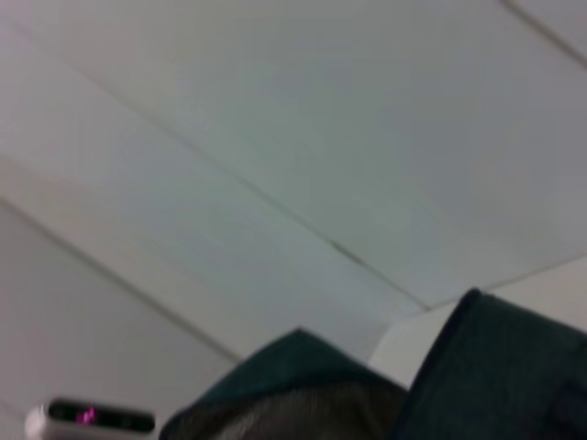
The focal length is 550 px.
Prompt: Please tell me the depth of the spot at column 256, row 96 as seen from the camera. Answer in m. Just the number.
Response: 0.501

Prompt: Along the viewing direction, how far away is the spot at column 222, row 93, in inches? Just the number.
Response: 20.5

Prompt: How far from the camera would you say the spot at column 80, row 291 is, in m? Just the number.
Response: 1.293

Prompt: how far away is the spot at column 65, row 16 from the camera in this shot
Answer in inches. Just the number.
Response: 21.4

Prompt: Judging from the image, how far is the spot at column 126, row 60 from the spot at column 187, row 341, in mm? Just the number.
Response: 884

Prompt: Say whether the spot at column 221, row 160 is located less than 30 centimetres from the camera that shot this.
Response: No.

